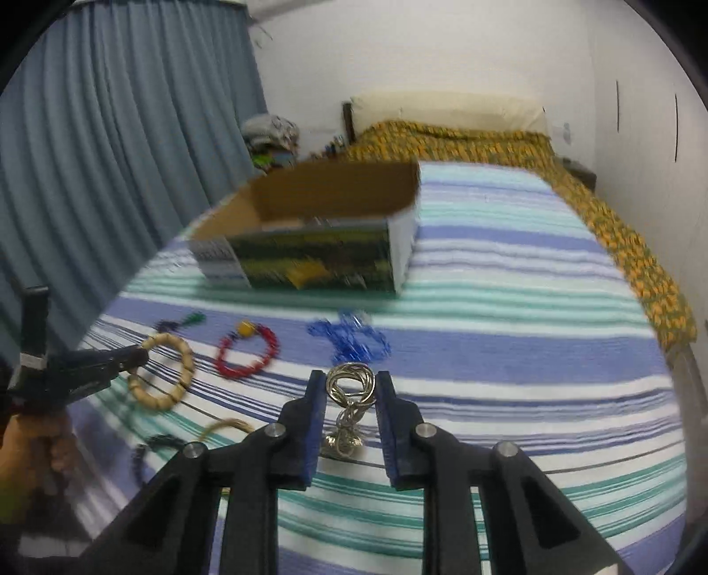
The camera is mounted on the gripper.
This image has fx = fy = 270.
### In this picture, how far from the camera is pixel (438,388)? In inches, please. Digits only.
7.7

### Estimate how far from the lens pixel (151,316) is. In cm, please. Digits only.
34.3

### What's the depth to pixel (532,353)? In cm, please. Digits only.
19.4

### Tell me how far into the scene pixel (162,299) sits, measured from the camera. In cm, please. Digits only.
37.1

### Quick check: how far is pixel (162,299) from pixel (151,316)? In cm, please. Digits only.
3.9

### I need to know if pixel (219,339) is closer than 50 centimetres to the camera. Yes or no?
Yes.

